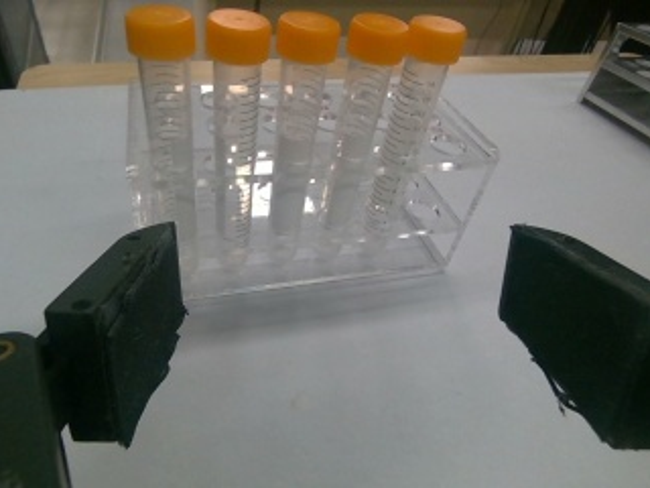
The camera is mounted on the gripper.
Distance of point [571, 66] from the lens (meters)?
0.585 m
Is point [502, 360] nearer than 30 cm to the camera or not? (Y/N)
Y
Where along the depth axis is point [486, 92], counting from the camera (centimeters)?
43.8 cm
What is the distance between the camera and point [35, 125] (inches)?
11.5 in
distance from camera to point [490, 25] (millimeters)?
1665 mm
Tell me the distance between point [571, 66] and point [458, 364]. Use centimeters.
54.3 cm
